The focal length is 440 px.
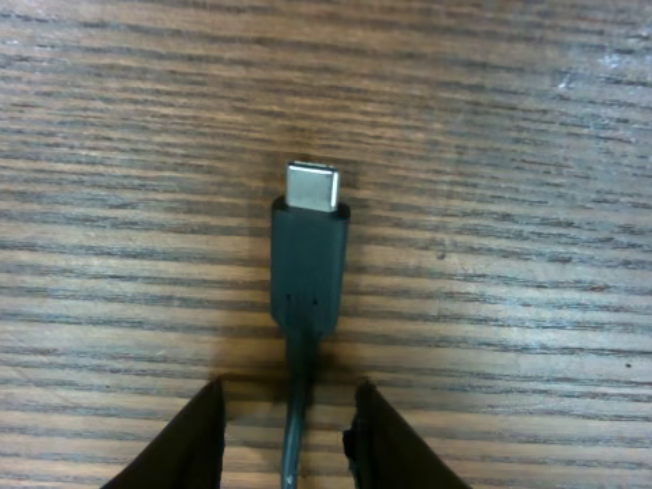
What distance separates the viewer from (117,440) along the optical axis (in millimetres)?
99

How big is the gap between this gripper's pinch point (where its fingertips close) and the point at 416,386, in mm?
27

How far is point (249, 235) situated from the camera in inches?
2.97

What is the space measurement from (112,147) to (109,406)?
60mm

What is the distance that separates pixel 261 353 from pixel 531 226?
55mm

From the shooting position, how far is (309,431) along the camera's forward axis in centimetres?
10.0

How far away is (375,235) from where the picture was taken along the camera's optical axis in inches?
3.03

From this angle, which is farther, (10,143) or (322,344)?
(322,344)

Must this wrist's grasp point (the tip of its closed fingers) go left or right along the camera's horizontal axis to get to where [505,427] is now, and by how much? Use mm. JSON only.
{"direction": "right", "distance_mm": 48}

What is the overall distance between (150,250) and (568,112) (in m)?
0.071

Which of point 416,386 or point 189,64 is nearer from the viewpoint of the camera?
point 189,64

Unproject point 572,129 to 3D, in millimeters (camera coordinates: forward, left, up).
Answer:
(70, -38, 18)

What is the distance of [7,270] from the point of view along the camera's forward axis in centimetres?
7.6

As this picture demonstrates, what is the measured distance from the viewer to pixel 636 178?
0.075 metres

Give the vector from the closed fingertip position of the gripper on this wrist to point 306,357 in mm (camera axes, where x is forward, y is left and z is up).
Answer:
(-7, -4, 12)

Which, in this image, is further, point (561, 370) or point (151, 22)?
point (561, 370)

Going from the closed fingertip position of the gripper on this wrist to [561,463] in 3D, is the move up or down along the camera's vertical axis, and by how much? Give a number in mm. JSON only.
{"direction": "down", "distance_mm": 18}

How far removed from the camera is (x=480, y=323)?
8.8 centimetres

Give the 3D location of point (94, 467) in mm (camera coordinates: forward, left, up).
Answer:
(103, 57, -55)

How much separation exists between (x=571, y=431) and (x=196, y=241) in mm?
94

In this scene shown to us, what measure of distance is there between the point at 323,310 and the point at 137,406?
0.162 feet

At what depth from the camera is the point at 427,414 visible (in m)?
0.099

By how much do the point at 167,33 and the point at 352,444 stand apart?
0.090m

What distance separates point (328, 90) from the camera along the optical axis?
65 millimetres

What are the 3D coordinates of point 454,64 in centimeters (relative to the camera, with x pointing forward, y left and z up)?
(6.4, -1.8, 2.6)
